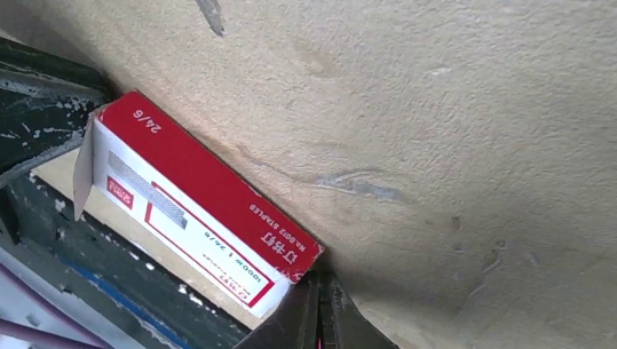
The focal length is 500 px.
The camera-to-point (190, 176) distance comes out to 5.2 in.
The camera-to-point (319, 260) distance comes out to 5.6 in.
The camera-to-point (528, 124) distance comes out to 3.2 in.
